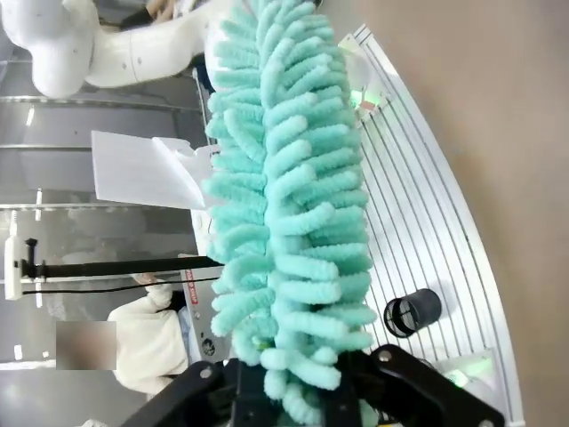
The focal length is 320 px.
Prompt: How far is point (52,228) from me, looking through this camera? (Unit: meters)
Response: 2.314 meters

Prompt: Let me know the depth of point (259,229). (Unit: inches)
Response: 5.1 inches

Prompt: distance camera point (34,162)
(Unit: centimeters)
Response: 237.0 centimeters

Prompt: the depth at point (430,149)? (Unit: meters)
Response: 0.609 meters

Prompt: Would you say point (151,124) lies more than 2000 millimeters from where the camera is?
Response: Yes

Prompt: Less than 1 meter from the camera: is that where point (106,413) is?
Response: No

